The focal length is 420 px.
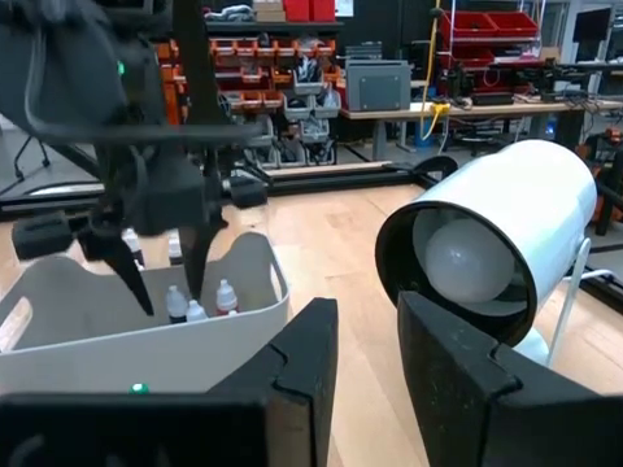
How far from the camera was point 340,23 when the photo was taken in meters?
1.806

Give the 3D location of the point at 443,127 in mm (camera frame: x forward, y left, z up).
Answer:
(2289, -730, 584)

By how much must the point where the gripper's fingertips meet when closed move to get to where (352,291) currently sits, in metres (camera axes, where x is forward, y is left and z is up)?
(0.346, -0.030, -0.044)

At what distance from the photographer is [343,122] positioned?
2091 mm

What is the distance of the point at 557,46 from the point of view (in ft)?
9.548

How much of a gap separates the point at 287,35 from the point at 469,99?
1.021 metres

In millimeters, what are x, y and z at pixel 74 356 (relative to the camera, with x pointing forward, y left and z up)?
(253, 141, -73)

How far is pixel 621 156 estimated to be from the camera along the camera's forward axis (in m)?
1.945

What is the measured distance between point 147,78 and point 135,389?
19.6cm

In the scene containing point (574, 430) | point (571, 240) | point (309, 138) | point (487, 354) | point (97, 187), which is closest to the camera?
point (574, 430)

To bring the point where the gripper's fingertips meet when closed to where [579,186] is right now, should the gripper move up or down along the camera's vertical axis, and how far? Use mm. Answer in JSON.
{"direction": "up", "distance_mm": 50}

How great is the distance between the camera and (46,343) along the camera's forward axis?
338 millimetres

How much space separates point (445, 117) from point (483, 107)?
9.60 inches

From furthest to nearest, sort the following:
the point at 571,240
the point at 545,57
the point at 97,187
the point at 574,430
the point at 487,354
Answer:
the point at 545,57
the point at 97,187
the point at 571,240
the point at 487,354
the point at 574,430

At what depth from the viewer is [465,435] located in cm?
6.7

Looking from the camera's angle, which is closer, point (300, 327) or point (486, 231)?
point (300, 327)

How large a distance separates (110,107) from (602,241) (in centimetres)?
241.1

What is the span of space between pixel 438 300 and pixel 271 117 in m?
1.677

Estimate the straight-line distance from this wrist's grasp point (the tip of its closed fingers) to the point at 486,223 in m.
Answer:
0.138

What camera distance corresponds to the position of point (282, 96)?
1.809 m

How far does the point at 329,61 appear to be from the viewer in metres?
1.829

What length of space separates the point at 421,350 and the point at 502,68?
9.983 feet

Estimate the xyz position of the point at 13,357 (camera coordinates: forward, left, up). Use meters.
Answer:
(0.244, 0.170, -0.071)

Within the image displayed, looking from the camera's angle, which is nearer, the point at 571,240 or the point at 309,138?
the point at 571,240

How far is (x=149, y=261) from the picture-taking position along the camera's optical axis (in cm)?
52.7

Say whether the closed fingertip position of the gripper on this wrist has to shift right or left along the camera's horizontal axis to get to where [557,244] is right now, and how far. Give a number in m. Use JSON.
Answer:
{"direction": "right", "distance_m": 0.127}

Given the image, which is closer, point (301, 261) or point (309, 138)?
point (301, 261)
